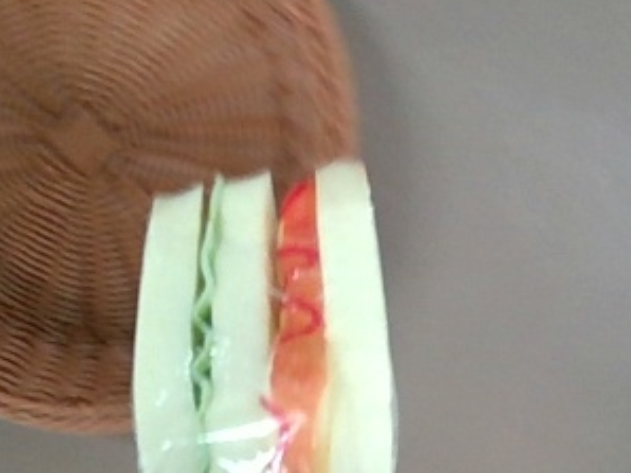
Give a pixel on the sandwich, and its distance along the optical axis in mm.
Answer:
[267, 410], 137 mm

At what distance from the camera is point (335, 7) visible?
442mm

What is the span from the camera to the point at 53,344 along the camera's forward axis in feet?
1.530

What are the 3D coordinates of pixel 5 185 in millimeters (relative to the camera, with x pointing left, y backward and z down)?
(166, -462, -26)

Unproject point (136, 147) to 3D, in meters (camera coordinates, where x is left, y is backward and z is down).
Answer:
(0.093, -0.448, -0.045)

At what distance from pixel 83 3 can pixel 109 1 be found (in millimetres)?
13

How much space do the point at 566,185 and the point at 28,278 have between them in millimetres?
298

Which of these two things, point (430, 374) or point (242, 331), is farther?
point (430, 374)

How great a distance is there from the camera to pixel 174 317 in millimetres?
152

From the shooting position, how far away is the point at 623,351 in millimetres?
441

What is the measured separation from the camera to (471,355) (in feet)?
1.490

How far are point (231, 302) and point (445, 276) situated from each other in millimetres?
313

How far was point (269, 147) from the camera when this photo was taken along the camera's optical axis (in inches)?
17.19

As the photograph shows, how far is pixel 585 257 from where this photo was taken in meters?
0.438

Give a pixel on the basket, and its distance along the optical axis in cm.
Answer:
[9, 111], 45.6 cm

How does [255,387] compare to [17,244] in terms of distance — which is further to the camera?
[17,244]

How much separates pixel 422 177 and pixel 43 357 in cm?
23.0

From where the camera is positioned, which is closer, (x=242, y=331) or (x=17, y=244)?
(x=242, y=331)

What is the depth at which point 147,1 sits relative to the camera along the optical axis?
0.437 m
